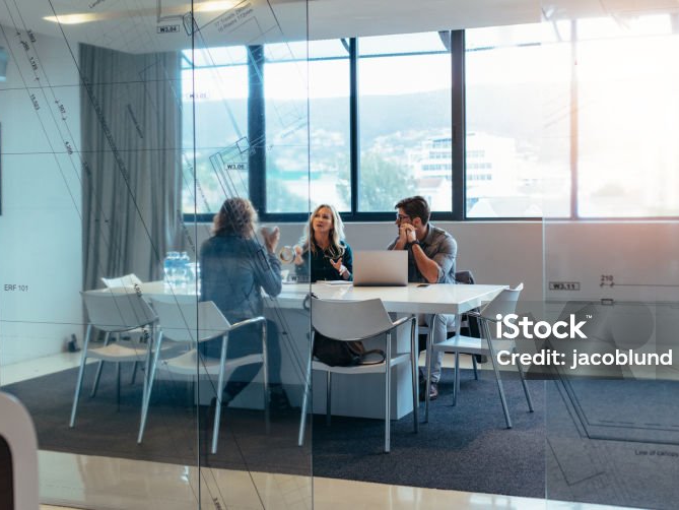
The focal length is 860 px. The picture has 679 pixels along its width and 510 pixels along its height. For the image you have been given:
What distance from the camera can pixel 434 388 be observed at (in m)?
5.75

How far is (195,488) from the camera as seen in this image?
11.3 ft

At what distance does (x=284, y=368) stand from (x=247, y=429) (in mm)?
277

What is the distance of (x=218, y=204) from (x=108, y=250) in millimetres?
536

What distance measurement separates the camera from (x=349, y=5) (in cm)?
618

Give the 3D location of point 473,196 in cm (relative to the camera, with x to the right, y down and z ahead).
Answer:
(126, -55, 804)

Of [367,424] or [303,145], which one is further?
[367,424]

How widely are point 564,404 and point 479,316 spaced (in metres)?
1.68

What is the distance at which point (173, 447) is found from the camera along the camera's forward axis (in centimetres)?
346

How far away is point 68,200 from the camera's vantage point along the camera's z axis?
3585 mm

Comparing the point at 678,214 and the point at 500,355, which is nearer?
the point at 678,214

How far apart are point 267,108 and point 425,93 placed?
199 inches

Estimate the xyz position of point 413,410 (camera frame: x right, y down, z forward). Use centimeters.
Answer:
(45, 94, 516)

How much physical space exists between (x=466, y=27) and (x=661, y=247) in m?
4.20

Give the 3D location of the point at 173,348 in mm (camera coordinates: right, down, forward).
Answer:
(-662, 374, 3462)

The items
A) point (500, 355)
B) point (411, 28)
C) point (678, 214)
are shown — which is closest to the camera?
point (678, 214)

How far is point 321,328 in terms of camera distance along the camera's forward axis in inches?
179

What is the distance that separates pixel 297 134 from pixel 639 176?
4.29 feet

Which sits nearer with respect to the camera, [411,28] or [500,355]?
[500,355]

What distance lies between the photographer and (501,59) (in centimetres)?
785

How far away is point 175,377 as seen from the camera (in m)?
3.45

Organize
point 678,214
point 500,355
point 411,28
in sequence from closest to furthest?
point 678,214, point 500,355, point 411,28

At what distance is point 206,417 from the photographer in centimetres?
341
